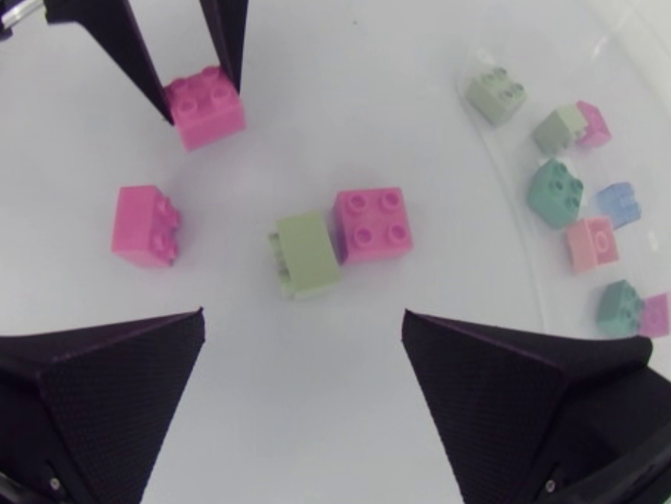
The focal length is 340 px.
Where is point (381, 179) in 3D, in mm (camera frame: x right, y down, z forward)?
(26, -39, 179)

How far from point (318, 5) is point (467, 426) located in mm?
284

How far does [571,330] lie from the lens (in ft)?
0.561

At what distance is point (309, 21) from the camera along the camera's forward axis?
208 millimetres

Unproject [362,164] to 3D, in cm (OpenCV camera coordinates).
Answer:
(1.5, -4.8, 18.0)

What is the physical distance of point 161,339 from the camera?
69 mm

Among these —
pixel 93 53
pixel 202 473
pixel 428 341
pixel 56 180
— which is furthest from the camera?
pixel 93 53

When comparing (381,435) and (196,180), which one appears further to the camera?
(196,180)

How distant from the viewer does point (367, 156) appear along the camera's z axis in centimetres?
18.1

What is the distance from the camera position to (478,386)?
67mm

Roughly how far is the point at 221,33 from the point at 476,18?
0.257 meters

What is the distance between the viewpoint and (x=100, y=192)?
6.16 inches

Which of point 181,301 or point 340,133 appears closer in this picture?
point 181,301

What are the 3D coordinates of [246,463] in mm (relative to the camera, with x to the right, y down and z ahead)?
(-40, 102, 134)

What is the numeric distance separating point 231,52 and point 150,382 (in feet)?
0.434

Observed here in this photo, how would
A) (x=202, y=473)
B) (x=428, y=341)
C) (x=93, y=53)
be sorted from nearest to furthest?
1. (x=428, y=341)
2. (x=202, y=473)
3. (x=93, y=53)

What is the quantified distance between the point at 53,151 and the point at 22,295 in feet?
0.325

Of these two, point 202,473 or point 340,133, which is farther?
point 340,133

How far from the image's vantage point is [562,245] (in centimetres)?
18.5

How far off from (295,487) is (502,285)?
5.97 inches

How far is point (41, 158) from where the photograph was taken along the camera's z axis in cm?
15.6

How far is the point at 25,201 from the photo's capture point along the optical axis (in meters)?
0.147

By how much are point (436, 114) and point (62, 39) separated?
336 millimetres
